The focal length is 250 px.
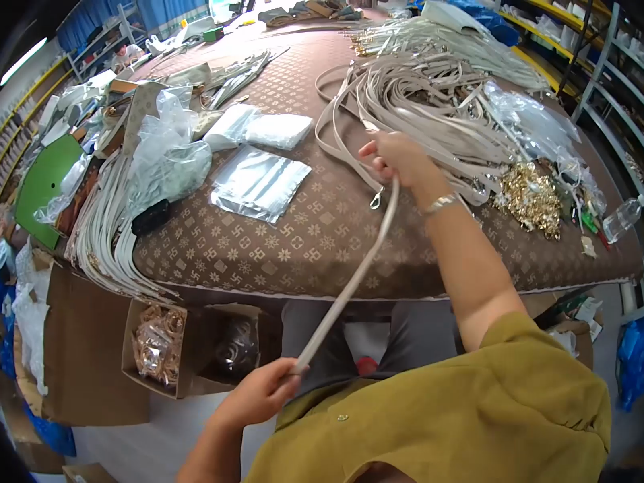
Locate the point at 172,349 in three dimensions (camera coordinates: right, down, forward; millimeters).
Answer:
(-533, 374, 697)

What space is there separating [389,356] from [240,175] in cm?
51.1

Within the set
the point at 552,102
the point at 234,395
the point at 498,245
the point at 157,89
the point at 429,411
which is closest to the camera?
the point at 429,411

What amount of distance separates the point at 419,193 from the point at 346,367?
14.74 inches

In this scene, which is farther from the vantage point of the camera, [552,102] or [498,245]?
[552,102]

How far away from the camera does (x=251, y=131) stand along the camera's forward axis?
514 millimetres

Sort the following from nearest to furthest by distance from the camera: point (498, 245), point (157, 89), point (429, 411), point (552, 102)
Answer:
point (429, 411)
point (498, 245)
point (157, 89)
point (552, 102)

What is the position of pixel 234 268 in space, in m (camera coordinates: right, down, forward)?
(-0.151, 0.047, 0.410)

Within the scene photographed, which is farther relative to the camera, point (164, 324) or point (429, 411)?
point (164, 324)

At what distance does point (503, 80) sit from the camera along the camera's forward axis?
72.4cm

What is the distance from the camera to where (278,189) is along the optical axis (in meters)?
0.454

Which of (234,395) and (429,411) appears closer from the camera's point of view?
(429,411)

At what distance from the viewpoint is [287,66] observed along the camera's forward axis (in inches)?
30.17

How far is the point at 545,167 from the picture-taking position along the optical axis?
451 millimetres

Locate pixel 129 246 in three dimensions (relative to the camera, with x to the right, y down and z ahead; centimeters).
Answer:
(-43.9, 0.9, 43.8)

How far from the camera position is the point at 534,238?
36.8 cm

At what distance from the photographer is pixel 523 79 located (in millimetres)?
698

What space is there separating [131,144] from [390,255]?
691 millimetres

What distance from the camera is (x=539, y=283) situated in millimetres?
359

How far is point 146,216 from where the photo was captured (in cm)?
46.0

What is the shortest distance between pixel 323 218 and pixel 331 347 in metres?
0.247

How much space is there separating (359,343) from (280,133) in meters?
0.909

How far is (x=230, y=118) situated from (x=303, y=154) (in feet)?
0.800
